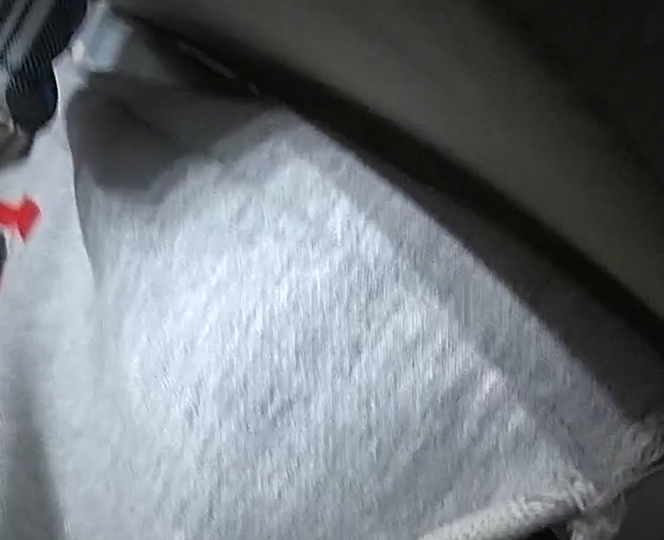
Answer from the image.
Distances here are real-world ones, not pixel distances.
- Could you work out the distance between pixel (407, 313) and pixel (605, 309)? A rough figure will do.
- approx. 3 centimeters
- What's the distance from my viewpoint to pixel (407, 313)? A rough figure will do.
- approx. 9 centimeters
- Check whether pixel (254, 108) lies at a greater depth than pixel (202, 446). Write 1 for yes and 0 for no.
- 1
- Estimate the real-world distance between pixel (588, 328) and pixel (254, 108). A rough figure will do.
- approx. 7 centimeters
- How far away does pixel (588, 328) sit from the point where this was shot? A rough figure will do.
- approx. 8 centimeters
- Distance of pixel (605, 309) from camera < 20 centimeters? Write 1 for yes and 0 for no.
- 1
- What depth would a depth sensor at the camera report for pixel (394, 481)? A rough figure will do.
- approx. 8 centimeters
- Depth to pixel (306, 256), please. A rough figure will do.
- approx. 10 centimeters
